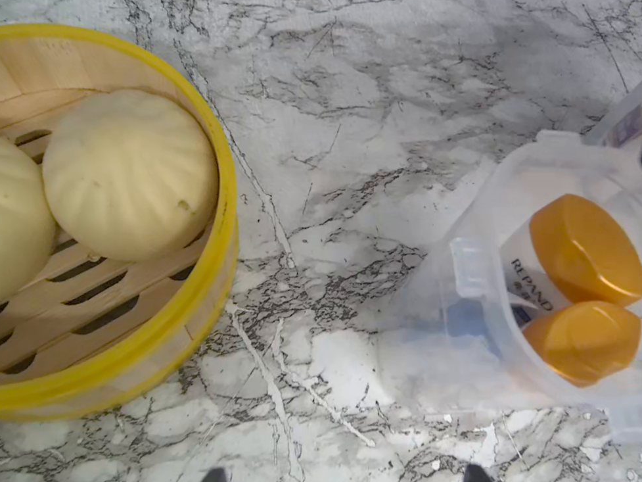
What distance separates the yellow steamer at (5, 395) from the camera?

Around 153 millimeters

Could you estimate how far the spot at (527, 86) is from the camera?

Around 329 millimeters

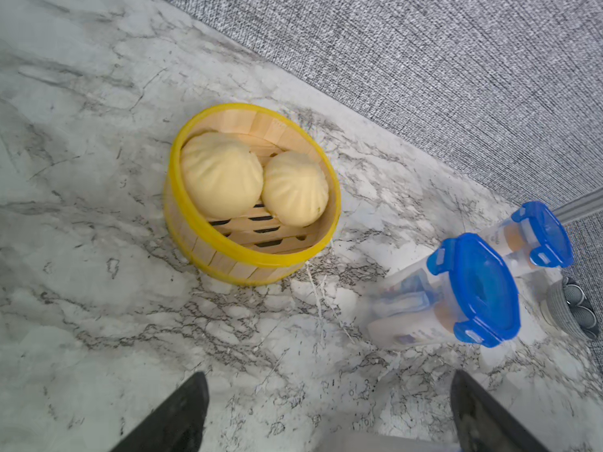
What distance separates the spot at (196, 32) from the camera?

Around 368 millimeters

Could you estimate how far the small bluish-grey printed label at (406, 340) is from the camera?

Around 260 millimeters

